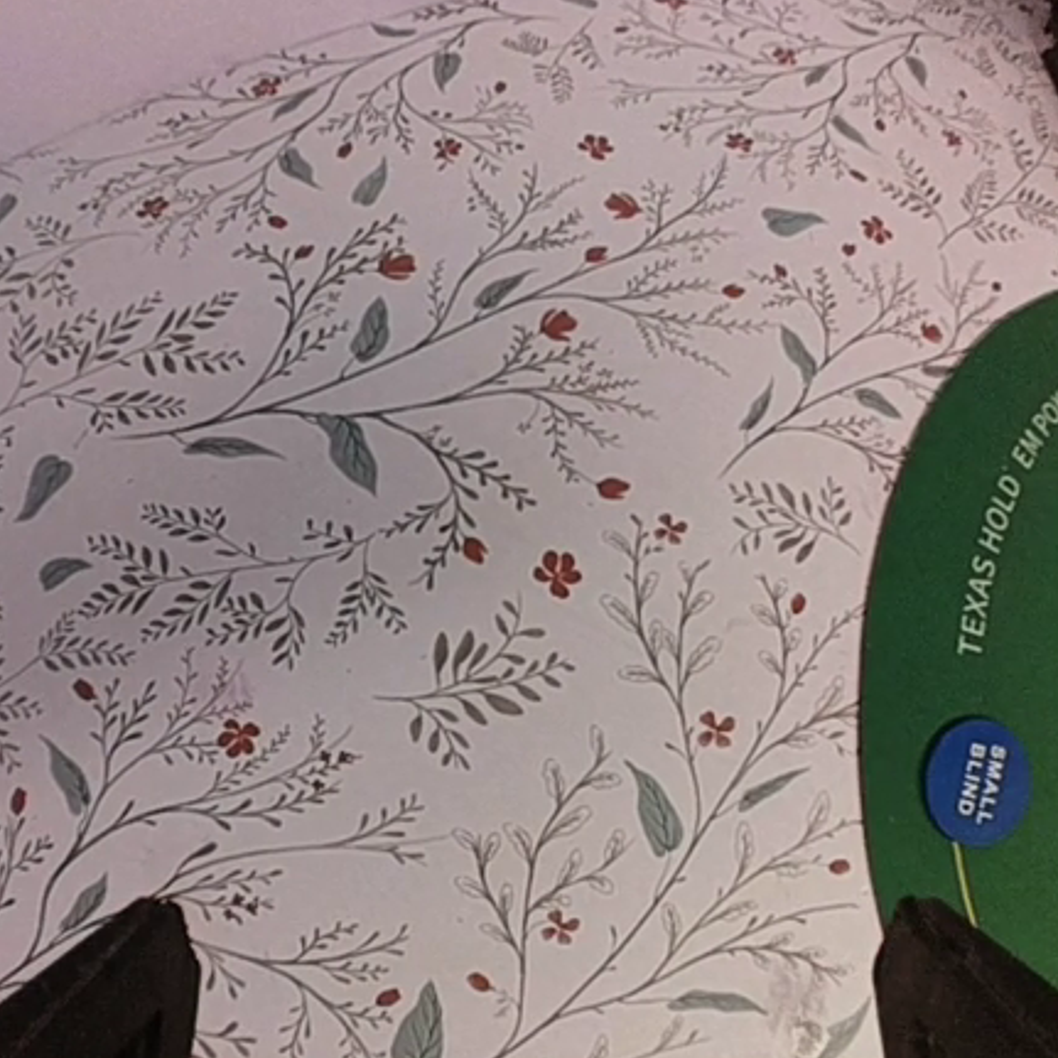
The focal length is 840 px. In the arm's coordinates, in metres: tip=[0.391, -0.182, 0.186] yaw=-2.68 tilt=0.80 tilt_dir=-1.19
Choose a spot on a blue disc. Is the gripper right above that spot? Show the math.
Blue disc: at (975, 776)
Where the gripper would land: (499, 876)
Error right in the image ~ 0.177 m
Error up in the image ~ 0.026 m
Image right, in the arm's axes = (cos(yaw), sin(yaw)) = (cos(-2.68), sin(-2.68)) = (-0.895, -0.445)
Image up, in the arm's axes = (-sin(yaw), cos(yaw)) = (0.445, -0.895)
Move = error right * image right + error up * image up = 0.177 * (-0.895, -0.445) + 0.026 * (0.445, -0.895) = (-0.147, -0.102) m
Target = tip + move = (0.391, -0.182) + (-0.147, -0.102) = (0.244, -0.284) m
Length of the move = sqrt((-0.147)**2 + (-0.102)**2) = 0.179 m
Lined up (within 0.02 m)? 0.179 >= 0.02, so no
